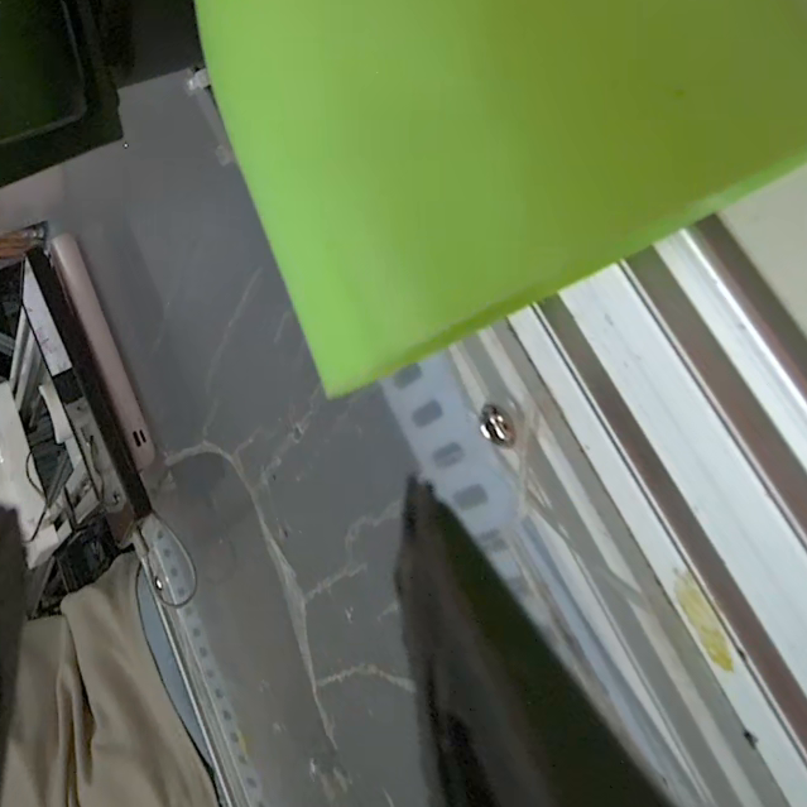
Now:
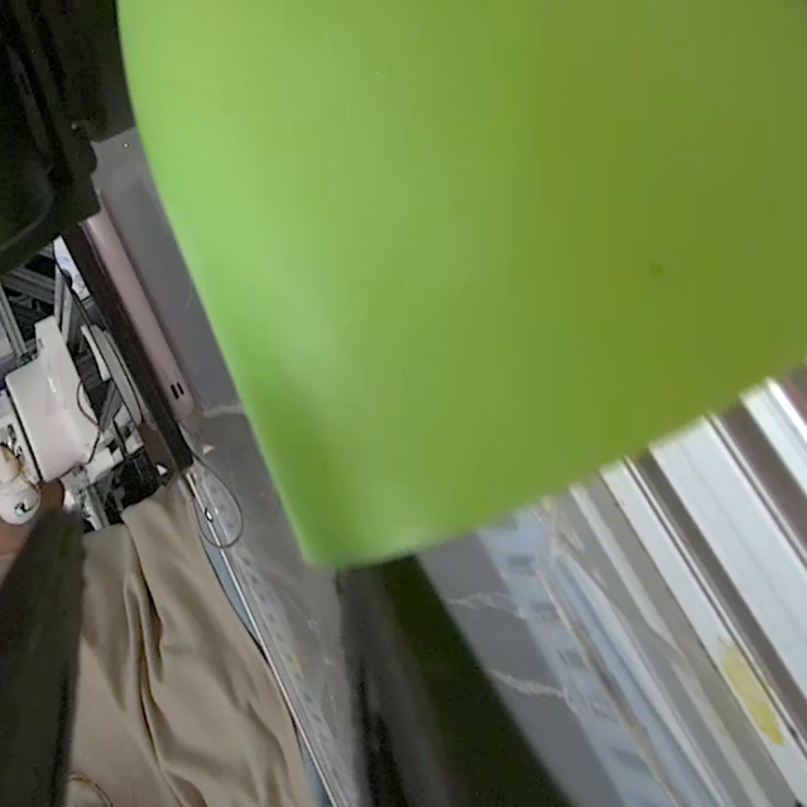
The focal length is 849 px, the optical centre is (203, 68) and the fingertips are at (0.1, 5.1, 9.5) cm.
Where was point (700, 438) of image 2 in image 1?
[646, 336]
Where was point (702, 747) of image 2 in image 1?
[659, 691]
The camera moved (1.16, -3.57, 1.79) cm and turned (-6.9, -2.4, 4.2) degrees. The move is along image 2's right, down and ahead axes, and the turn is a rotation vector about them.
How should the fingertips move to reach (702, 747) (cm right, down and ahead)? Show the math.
In image 1: (659, 691)
Lens distortion: small
Corrected for the turn = (659, 691) rotated by (6.9, 2.4, -4.2) degrees = (709, 525)
Shift in y = 525 - 747 = -222 px
Pixels from centre = 525 - 68 = 457 px
Depth = (focal length * move down - pixels from centre * move ahead) / shift = (849 * (-3.57) - 457 * 1.79) / (-222) = (-3030.93 - 818.03) / (-222) = -3848.96 / (-222) = 17.3 cm
Right of the camera ≈ 10.2 cm
Down from the camera ≈ 12.9 cm
From the fingertips = (right, down, depth) - fingertips = (10.2, 12.9, 17.3) - (0.1, 5.1, 9.5) = (10.1, 7.8, 7.8) cm
Would the fingertips close on that exact spot? no
